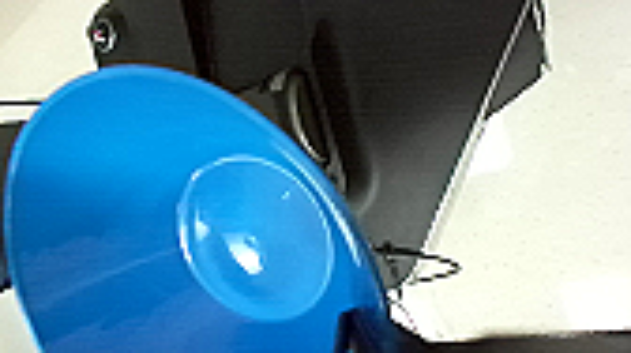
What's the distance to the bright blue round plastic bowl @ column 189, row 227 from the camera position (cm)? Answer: 19.2 cm
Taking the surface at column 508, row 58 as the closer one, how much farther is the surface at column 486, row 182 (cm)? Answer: 28.2 cm
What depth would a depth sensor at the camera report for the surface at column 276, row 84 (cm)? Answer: 35.0 cm
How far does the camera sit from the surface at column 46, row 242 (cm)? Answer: 16.3 cm
